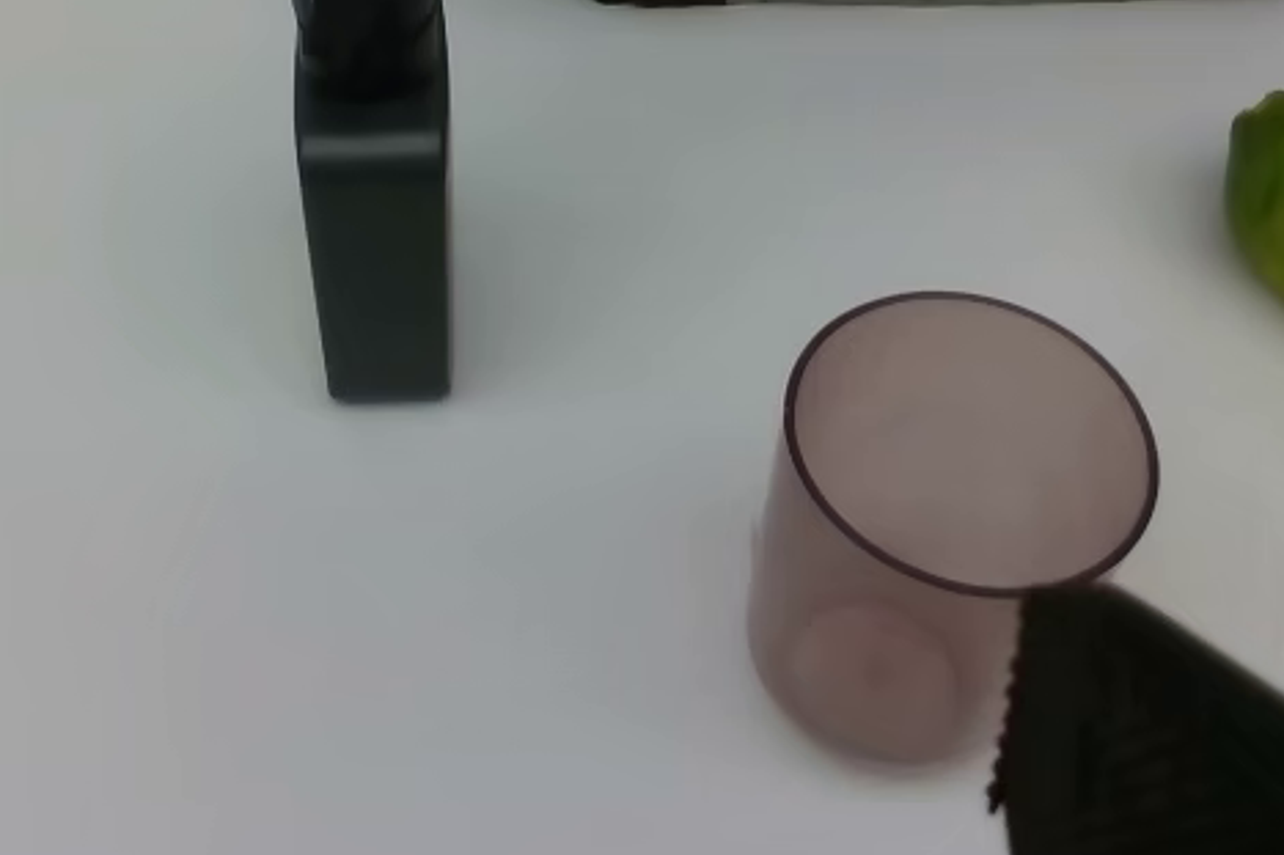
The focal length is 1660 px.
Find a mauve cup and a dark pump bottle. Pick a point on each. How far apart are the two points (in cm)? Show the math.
Mauve cup: at (969, 463), depth: about 35.2 cm
Dark pump bottle: at (369, 72), depth: about 35.0 cm
Difference across the image: about 15.0 cm
Depth difference = 35.2 - 35.0 = 0.2 cm
Straight-line distance = sqrt(difference across the image^2 + depth difference^2) = sqrt(15.0^2 + 0.2^2) = 15.0 cm
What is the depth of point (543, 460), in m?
0.426
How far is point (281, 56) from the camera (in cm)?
52.3
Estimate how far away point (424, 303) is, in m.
0.394
